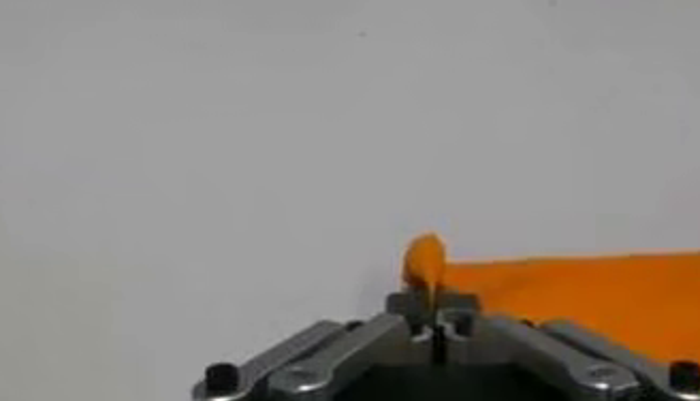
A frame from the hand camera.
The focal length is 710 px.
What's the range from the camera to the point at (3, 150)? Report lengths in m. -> 0.262 metres
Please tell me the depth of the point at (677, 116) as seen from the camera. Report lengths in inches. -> 13.4 inches
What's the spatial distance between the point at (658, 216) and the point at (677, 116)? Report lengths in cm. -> 8.6 centimetres
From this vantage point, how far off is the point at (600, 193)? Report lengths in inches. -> 11.3 inches
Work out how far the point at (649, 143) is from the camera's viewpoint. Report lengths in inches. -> 12.6 inches
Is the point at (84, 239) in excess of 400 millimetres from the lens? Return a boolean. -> false
